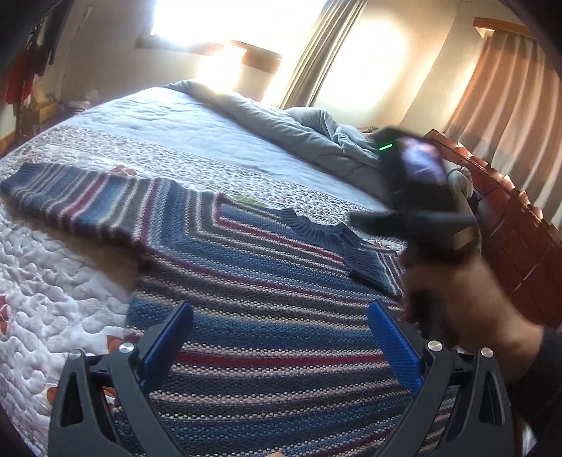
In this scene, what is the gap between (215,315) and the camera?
0.192 metres

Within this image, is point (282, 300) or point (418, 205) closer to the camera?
point (418, 205)

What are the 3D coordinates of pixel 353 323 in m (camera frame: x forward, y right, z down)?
(0.255, 0.094, 0.110)

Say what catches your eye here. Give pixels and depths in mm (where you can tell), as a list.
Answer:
- wooden headboard (509,210)
- bright window (210,21)
- ribbed navy collar (314,227): 428 mm

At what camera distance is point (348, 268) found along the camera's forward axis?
0.353 metres

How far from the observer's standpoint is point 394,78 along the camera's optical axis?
1.436 meters

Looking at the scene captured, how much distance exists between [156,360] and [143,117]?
829mm

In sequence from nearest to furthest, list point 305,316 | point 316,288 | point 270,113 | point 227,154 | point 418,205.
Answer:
point 418,205 < point 305,316 < point 316,288 < point 227,154 < point 270,113

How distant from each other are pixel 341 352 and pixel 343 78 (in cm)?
196.5

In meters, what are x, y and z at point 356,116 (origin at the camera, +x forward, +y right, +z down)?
(1.696, 0.709, -1.147)

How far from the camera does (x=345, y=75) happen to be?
138.7 cm

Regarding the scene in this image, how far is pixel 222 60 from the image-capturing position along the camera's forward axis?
127.8cm

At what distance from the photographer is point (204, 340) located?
0.168m

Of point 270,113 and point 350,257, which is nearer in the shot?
point 350,257

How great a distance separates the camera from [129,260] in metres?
0.194

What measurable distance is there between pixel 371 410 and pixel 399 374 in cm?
16.1

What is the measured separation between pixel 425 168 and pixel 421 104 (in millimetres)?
2221

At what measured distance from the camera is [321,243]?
389mm
